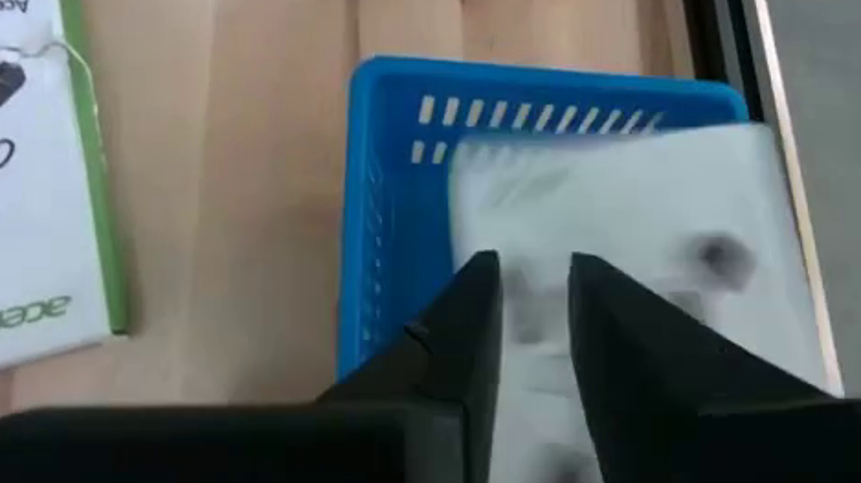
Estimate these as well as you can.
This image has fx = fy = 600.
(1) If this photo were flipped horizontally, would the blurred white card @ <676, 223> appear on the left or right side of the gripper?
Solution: left
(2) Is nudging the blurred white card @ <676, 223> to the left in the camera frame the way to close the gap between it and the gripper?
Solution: yes
